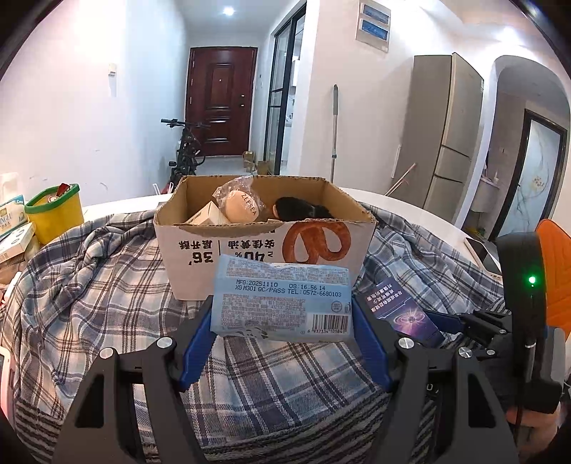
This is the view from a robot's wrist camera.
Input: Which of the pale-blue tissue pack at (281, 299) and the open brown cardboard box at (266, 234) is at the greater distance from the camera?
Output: the open brown cardboard box
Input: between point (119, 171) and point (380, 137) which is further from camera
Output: point (380, 137)
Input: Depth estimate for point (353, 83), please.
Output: 4.2 feet
